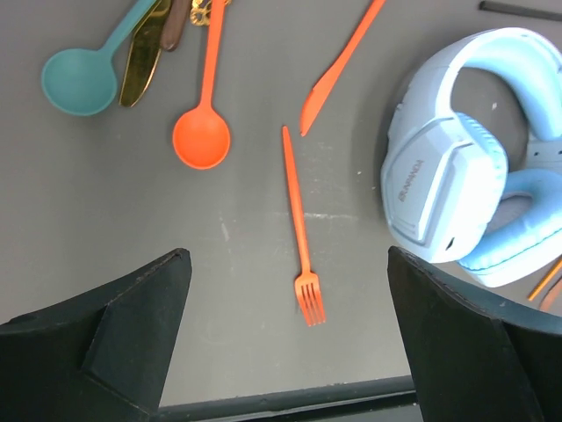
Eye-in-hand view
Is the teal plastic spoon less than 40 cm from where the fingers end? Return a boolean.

True

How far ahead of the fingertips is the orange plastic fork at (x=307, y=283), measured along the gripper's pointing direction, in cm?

Approx. 7.2 cm

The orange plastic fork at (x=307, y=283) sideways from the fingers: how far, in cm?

Right: 1.9 cm

